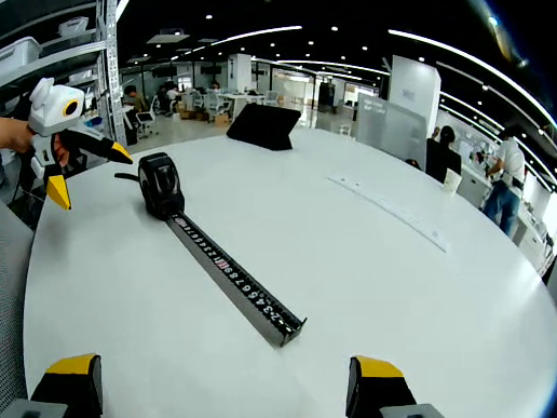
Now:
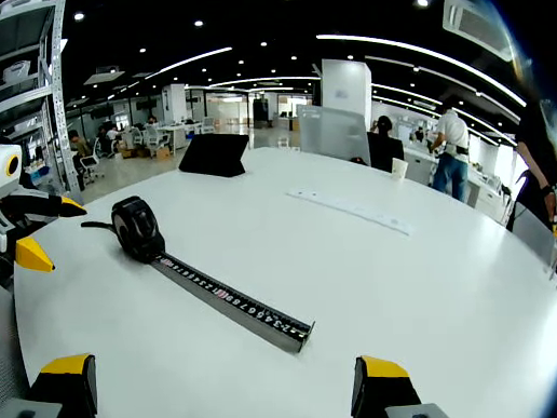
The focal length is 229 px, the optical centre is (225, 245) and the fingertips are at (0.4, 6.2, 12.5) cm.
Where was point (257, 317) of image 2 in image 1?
[249, 296]
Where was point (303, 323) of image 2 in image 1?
[295, 316]
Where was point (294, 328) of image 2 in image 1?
[283, 320]
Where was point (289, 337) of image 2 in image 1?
[275, 328]
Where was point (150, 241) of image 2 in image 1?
[170, 198]
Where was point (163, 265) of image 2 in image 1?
[176, 224]
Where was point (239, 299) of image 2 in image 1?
[237, 273]
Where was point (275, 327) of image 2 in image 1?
[264, 313]
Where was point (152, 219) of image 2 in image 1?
[174, 177]
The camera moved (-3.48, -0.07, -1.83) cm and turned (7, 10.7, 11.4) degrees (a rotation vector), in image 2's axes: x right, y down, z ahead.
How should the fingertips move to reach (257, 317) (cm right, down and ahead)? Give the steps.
Same point in image 1: (249, 296)
Lens distortion: small
With the camera's turn undone = (249, 296) rotated by (-7, -10.7, -11.4) degrees = (219, 324)
Parallax in x = 219 - 257 = -38 px
Pixels from centre = 219 - 225 = -6 px
Depth = (focal length × move right - pixels from centre × move ahead) / parallax = (229 × (-3.48) - (-6) × (-1.83)) / (-38) = (-796.92 - 10.98) / (-38) = -807.9 / (-38) = 21.3 cm
Right of the camera ≈ 3.1 cm
Down from the camera ≈ 6.9 cm
From the fingertips = (right, down, depth) - fingertips = (3.1, 6.9, 21.3) - (0.4, 6.2, 12.5) = (2.7, 0.7, 8.8) cm
Would the fingertips close on that exact spot? no
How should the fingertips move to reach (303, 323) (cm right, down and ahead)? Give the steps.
Same point in image 1: (295, 316)
Lens distortion: small
With the camera's turn undone = (295, 316) rotated by (-7, -10.7, -11.4) degrees = (268, 333)
Parallax in x = 268 - 303 = -35 px
Pixels from centre = 268 - 225 = 43 px
Depth = (focal length × move right - pixels from centre × move ahead) / parallax = (229 × (-3.48) - 43 × (-1.83)) / (-35) = (-796.92 - (-78.69)) / (-35) = -718.23 / (-35) = 20.5 cm
Right of the camera ≈ 7.6 cm
Down from the camera ≈ 7.5 cm
From the fingertips = (right, down, depth) - fingertips = (7.6, 7.5, 20.5) - (0.4, 6.2, 12.5) = (7.2, 1.3, 8.0) cm
Would the fingertips close on that exact spot? no
